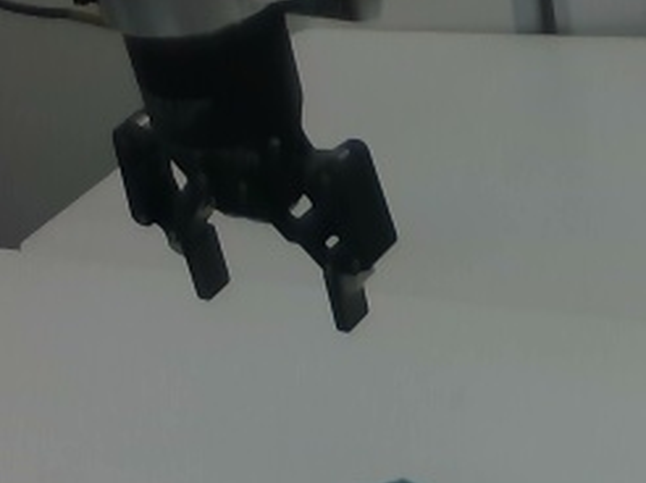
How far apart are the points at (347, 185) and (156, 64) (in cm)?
10.2
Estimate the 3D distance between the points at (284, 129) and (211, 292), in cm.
13.5
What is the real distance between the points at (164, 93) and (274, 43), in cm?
5.5
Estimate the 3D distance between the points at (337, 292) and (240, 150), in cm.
8.4
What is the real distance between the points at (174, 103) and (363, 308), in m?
0.141
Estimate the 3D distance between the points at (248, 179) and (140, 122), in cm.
8.0
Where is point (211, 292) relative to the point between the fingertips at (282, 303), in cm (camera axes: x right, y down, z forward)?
-4.0, -0.7, 1.5
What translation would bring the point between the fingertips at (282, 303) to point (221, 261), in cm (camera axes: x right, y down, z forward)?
-3.5, -2.4, 1.8
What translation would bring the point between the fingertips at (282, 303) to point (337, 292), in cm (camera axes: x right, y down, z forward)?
3.3, -0.2, -4.4
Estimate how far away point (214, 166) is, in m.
0.781
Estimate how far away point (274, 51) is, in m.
0.734
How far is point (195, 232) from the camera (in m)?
0.835
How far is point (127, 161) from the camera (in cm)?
81.3
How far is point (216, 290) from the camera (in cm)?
85.8
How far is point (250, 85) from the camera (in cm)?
72.9
